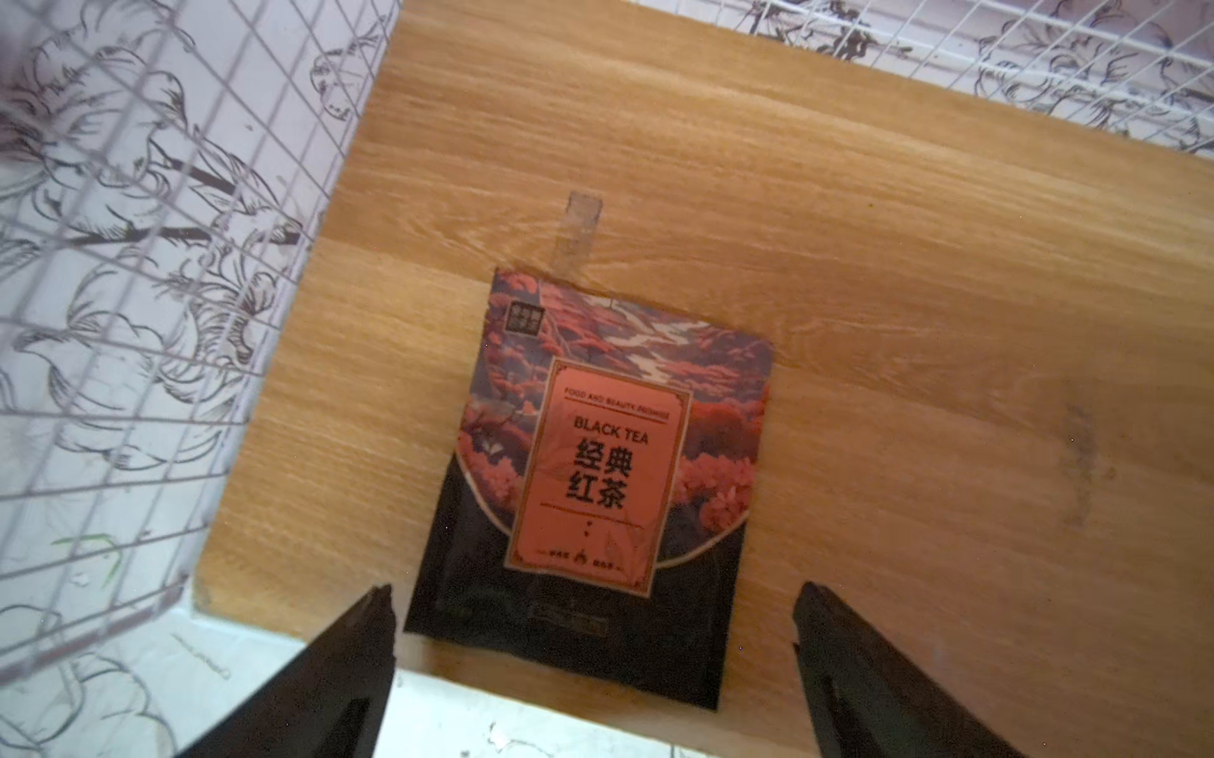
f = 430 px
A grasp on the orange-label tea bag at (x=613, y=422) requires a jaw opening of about 3.7 centimeters.
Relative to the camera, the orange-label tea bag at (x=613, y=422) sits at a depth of 11.1 centimeters.
